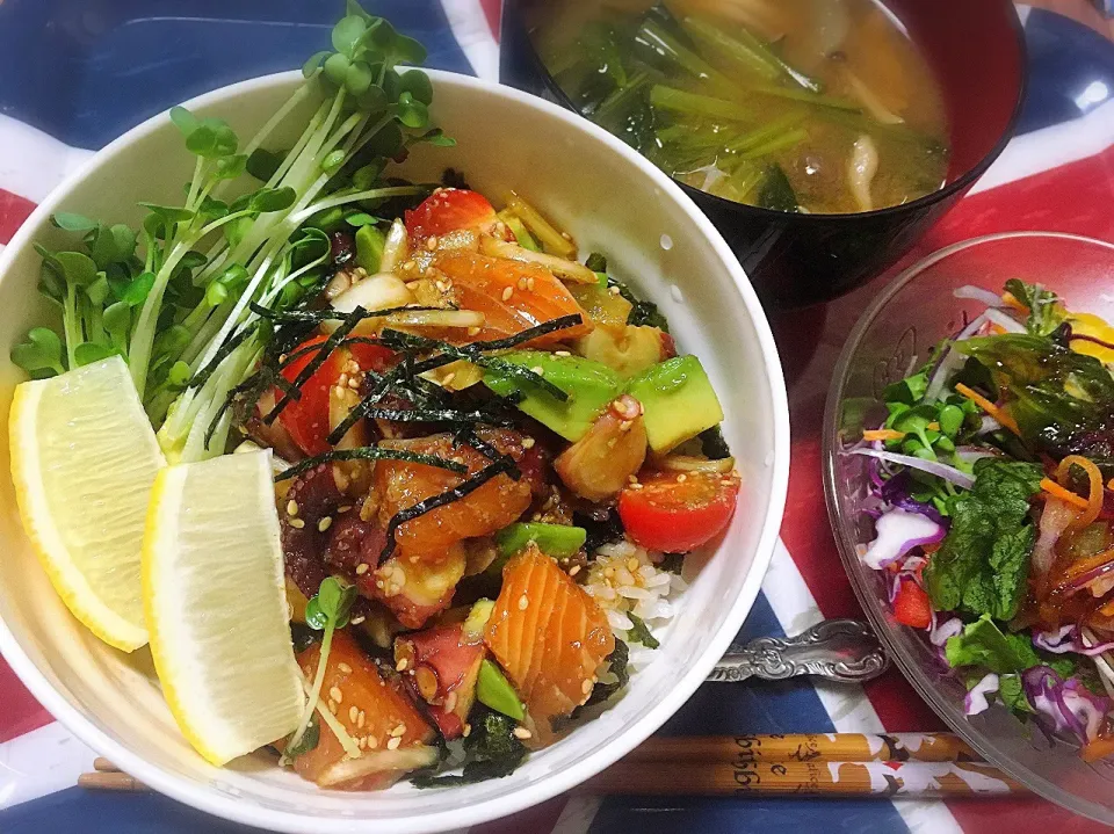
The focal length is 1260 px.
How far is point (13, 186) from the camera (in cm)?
33.5
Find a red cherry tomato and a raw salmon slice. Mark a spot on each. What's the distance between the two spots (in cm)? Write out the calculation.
Red cherry tomato: at (318, 388), depth ≈ 26.3 cm
Raw salmon slice: at (547, 637), depth ≈ 24.7 cm
Gap across the image ≈ 6.9 cm
Depth gap = 26.3 − 24.7 = 1.6 cm
Straight-line distance = √(gap across the image² + depth gap²) = √(6.9² + 1.6²) = 7.1 cm
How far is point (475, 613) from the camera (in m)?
0.253
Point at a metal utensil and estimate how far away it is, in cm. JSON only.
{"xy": [808, 654], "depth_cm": 31.2}
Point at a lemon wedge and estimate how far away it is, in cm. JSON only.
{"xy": [219, 606], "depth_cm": 23.9}
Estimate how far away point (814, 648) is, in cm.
31.3
